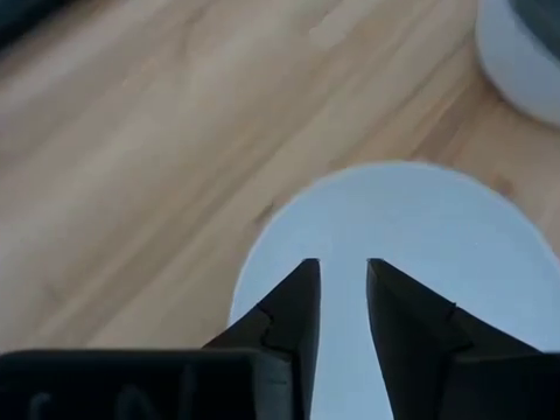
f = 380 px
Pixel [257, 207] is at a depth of two hundred thirty-five millimetres.
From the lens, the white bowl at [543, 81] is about two hundred twenty-two millimetres away.
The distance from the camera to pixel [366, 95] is two hundred fifty-eight millimetres.
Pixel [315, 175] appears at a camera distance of two hundred forty-one millimetres.
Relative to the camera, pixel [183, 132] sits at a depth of two hundred fifty millimetres.
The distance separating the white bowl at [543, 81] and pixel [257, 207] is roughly one hundred ninety-five millimetres.
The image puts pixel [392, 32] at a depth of two hundred seventy-four millimetres.
